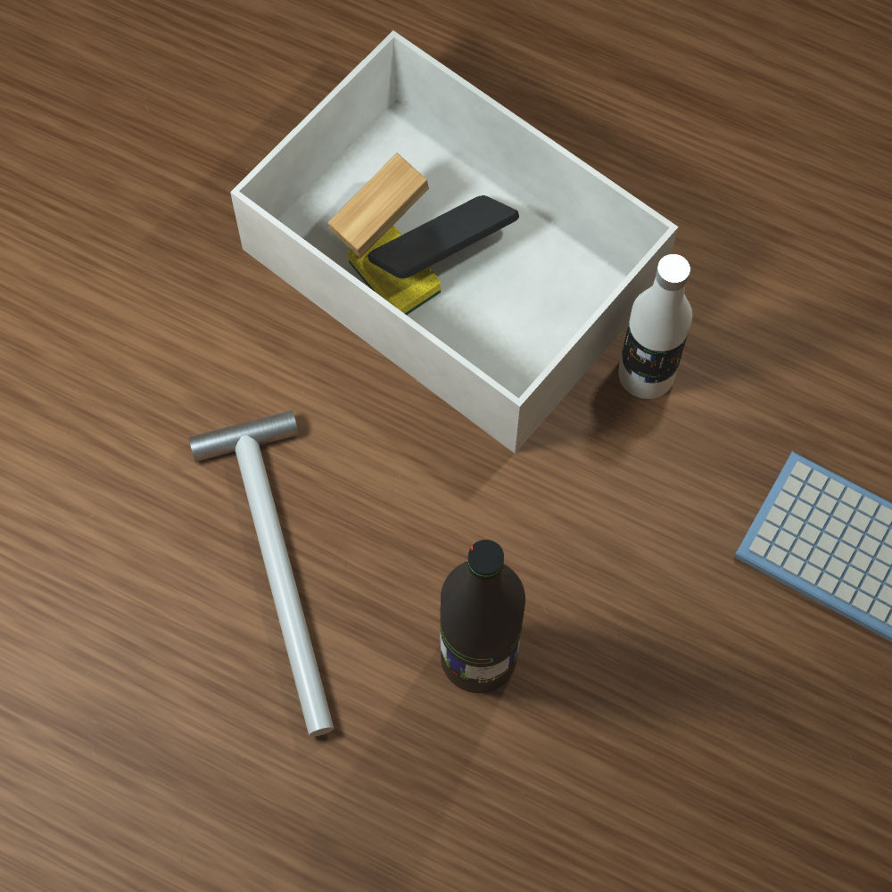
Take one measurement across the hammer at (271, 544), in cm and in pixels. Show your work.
Real span ≈ 33.4 cm
Endpoints: (240, 424), (320, 734)
Span in pixels = √((320 − 240)² + (734 − 424)²) = 320 px
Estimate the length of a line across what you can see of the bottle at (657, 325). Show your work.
Real span ≈ 5.7 cm
Endpoints: (630, 319), (687, 333)
Span in pixels = √((687 − 630)² + (333 − 319)²) = 59 px
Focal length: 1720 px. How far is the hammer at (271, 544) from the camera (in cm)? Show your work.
Distance from the camera = focal length × real span ÷ span in pixels = 1720 × 33.4 ÷ 320 = 179.5 cm
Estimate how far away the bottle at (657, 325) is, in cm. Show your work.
Distance from the camera = focal length × real span ÷ span in pixels = 1720 × 5.7 ÷ 59 = 166.2 cm
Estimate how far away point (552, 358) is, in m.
1.82
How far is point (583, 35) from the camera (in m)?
1.99
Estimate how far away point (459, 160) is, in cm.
191.9
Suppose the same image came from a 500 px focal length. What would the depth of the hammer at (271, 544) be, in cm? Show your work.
Distance from the camera = focal length × real span ÷ span in pixels = 500 × 33.4 ÷ 320 = 52.2 cm
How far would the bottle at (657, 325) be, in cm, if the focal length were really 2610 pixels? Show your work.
Distance from the camera = focal length × real span ÷ span in pixels = 2610 × 5.7 ÷ 59 = 252.2 cm
